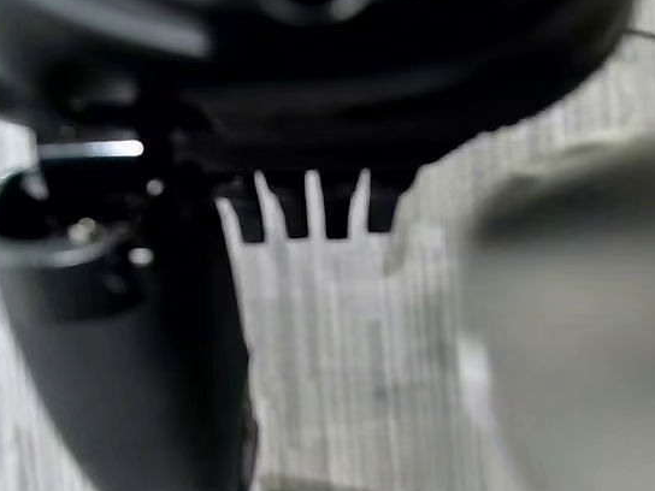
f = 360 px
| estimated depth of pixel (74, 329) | 2.0 in. |
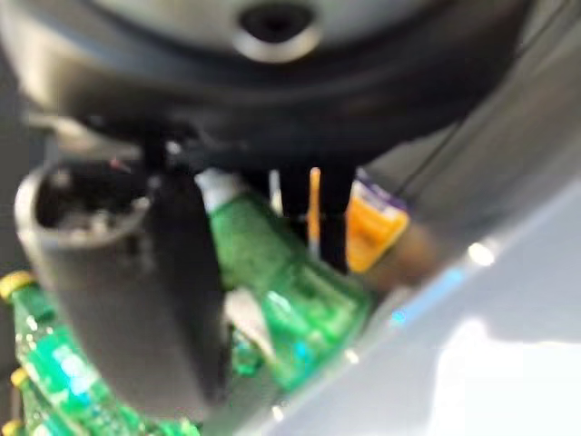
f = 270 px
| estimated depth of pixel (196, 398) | 3.0 in. |
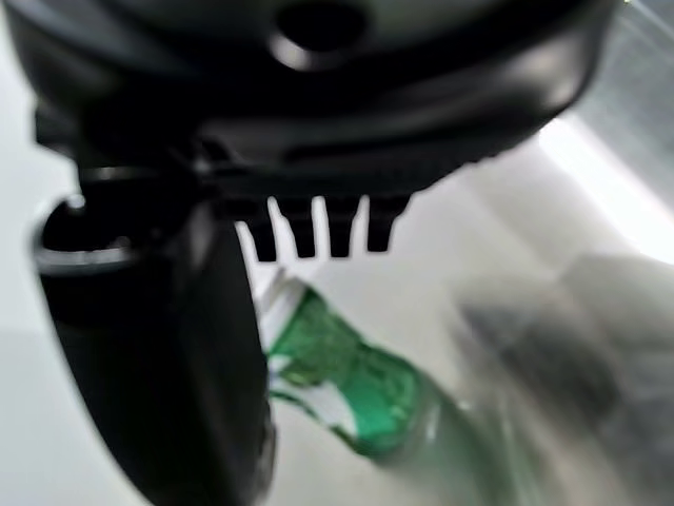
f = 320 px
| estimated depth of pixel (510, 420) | 6.3 in. |
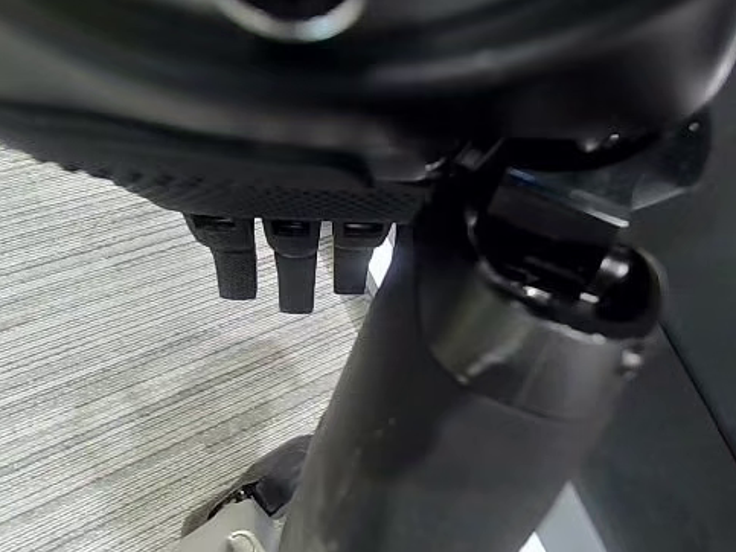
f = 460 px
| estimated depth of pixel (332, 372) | 23.1 in. |
